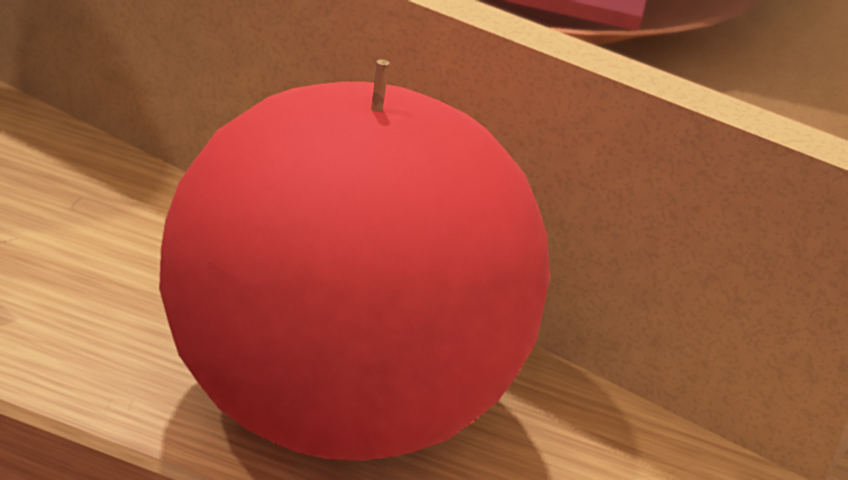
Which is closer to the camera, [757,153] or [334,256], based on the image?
[334,256]

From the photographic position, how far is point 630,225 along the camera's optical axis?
312 millimetres

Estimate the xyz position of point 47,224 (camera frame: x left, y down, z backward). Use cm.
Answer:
(9.9, -0.4, -35.7)

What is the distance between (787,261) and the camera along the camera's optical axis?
293mm

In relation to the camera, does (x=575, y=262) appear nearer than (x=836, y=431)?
No

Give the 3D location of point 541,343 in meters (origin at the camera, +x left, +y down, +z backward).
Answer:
(-0.029, 0.026, -0.340)

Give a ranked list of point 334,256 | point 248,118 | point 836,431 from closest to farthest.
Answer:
1. point 334,256
2. point 248,118
3. point 836,431

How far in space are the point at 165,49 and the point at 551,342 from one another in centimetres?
13.5

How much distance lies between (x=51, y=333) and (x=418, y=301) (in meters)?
0.11

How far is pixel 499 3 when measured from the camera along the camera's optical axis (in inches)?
20.44

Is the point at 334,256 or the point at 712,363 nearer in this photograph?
the point at 334,256

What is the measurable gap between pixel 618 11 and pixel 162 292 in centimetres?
23.8

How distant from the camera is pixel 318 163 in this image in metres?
0.26

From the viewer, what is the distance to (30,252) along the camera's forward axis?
13.59 inches

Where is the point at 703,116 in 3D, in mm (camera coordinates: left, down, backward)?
(-60, -26, -291)

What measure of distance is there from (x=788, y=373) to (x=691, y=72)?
216mm

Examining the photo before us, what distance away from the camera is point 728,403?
315 millimetres

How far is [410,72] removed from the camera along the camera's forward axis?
0.33 metres

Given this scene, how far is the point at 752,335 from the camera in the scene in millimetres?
305

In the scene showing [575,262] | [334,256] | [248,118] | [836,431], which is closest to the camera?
[334,256]

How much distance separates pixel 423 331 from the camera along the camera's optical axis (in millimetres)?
253

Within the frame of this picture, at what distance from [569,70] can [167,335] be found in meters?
0.11

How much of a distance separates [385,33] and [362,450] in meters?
0.11
